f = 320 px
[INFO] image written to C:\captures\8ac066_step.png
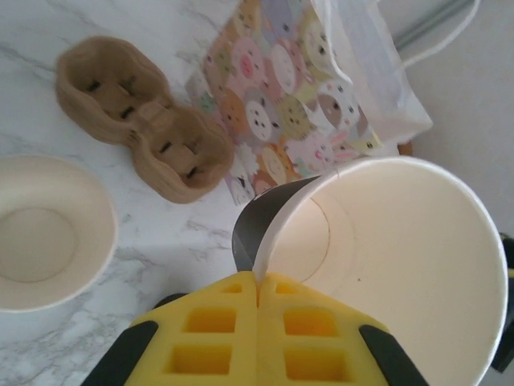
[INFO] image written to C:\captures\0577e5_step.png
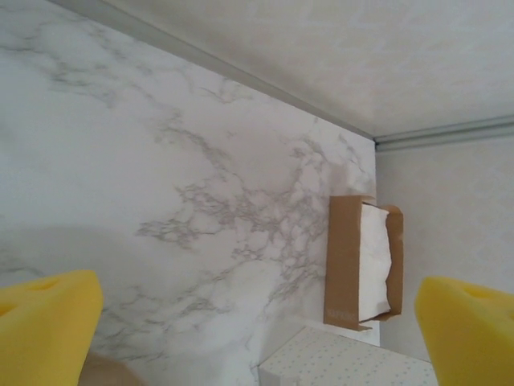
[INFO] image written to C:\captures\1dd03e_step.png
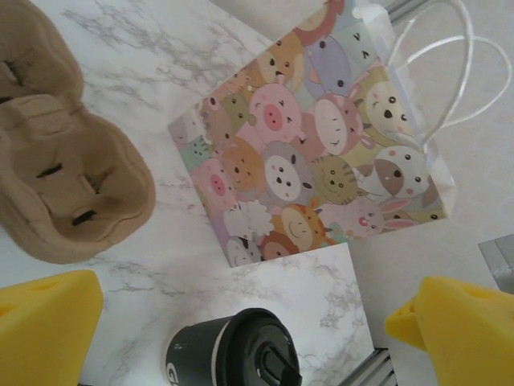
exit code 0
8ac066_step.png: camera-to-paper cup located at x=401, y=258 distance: 5.4 inches
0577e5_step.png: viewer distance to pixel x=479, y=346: 2.7 inches
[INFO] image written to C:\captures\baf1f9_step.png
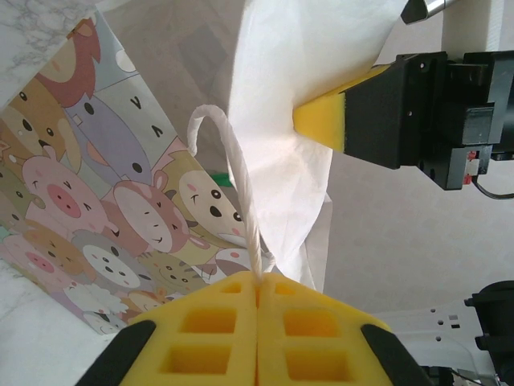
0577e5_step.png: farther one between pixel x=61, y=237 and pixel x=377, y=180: pixel x=377, y=180
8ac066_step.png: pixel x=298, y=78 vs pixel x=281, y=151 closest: pixel x=298, y=78
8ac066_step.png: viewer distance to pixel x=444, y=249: 4.8 inches
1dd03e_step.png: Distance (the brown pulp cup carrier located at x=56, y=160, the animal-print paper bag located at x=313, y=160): 8.9 inches
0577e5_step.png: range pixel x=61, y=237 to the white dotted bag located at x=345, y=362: 12.5 inches
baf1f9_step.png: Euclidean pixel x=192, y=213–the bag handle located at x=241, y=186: 3.5 inches
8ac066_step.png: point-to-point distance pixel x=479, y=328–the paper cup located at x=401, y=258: 1.5 inches
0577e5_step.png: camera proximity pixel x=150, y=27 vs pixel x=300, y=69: pixel x=150, y=27
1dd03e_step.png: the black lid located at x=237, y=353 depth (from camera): 9.7 inches
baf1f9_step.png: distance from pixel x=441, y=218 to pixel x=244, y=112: 23.7 inches
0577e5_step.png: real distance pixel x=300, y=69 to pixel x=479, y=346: 14.8 inches
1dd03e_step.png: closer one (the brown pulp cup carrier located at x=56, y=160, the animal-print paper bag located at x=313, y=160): the brown pulp cup carrier
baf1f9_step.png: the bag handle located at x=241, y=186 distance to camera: 3.4 inches
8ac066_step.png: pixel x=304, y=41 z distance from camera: 11.5 inches
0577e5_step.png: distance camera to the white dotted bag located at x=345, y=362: 14.0 inches
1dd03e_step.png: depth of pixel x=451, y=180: 13.3 inches
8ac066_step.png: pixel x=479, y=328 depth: 4.2 inches
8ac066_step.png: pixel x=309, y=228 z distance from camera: 6.6 inches
